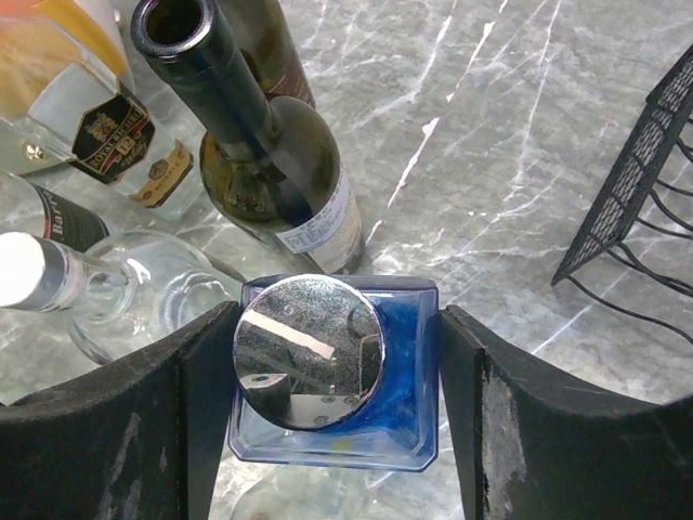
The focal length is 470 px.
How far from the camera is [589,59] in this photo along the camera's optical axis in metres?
0.436

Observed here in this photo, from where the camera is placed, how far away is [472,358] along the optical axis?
0.103 meters

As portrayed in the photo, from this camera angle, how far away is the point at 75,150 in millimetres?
306

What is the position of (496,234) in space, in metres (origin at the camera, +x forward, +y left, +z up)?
(0.412, -0.133, 0.023)

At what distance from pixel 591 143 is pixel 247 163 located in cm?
34.2

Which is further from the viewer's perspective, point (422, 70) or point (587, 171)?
point (422, 70)

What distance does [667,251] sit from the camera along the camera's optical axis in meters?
0.390

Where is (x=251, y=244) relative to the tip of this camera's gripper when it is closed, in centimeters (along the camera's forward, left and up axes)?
(29.0, 8.6, 3.3)

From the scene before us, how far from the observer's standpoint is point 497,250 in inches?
16.11

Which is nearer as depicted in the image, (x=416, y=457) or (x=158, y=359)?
(x=158, y=359)

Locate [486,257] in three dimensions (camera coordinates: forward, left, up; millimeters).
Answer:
(409, -123, 2)

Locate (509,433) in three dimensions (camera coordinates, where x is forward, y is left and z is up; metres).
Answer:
(0.078, -0.027, -0.029)

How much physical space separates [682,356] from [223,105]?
15.71 inches

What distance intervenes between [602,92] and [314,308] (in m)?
0.427

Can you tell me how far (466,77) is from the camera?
17.63 inches

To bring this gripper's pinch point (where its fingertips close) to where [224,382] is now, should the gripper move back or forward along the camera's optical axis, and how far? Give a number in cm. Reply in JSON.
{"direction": "back", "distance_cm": 1.8}

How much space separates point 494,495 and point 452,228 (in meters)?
0.345

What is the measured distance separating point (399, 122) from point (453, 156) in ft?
0.201

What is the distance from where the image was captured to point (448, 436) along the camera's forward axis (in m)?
0.382

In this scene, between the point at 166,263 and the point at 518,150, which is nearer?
the point at 166,263

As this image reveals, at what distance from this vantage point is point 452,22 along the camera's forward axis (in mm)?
462

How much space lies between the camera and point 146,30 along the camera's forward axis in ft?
0.487

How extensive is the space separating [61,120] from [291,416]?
0.263 meters

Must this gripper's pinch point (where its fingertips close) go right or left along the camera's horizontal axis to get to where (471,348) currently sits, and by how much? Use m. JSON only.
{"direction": "right", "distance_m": 0.030}

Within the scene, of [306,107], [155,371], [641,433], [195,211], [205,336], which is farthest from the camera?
[195,211]

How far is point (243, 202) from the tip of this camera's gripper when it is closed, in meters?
0.107

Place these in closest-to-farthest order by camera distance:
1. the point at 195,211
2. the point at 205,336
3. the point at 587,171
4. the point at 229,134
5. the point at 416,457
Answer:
the point at 205,336, the point at 416,457, the point at 229,134, the point at 587,171, the point at 195,211
